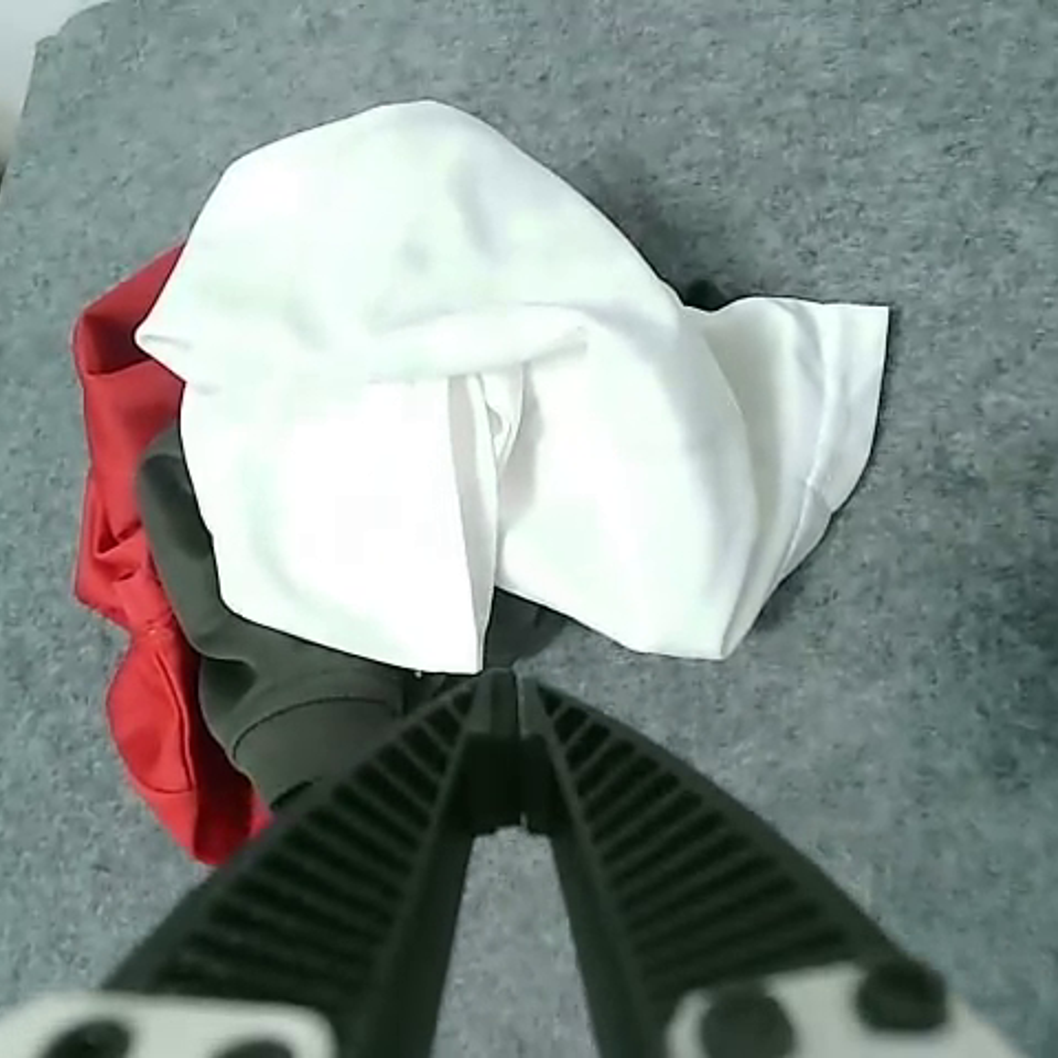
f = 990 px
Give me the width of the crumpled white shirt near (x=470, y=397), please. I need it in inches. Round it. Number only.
7

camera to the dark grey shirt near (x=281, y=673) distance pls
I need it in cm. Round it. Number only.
26

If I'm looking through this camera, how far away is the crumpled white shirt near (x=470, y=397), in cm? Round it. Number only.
25

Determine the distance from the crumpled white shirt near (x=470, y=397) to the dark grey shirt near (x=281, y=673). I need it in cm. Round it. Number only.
9

